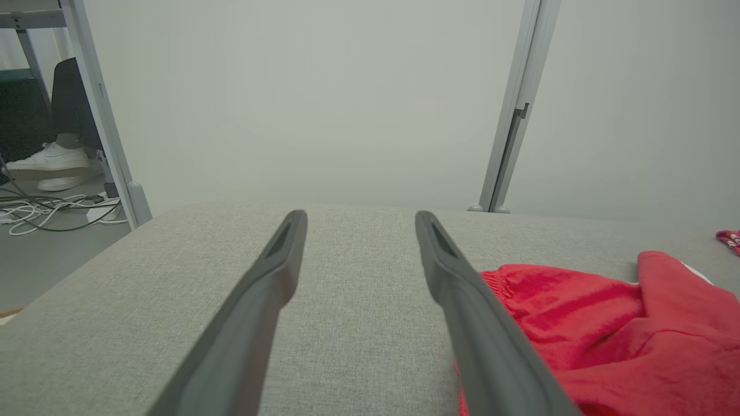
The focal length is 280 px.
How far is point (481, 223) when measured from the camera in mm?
413

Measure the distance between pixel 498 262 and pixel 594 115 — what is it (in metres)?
0.552

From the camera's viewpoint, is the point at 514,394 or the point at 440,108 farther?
the point at 440,108

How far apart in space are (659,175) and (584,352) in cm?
76.4

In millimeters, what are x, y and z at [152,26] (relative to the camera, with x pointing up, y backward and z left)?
(399, -634, 500)

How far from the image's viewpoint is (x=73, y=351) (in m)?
0.215

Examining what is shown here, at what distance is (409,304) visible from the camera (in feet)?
0.860

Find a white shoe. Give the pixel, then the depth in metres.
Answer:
[49, 162], 1.149 metres

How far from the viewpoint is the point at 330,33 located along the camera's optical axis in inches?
24.04

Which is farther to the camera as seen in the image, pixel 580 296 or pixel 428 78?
pixel 428 78

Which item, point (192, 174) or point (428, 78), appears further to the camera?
point (192, 174)

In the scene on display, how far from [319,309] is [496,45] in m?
0.627

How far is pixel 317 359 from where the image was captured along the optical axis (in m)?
0.214

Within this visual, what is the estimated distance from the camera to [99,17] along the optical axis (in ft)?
2.074

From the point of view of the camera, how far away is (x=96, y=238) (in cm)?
102.3

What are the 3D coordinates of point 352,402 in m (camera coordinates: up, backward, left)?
(-0.137, -0.187, 0.011)

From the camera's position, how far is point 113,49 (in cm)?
66.3

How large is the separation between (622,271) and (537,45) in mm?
495
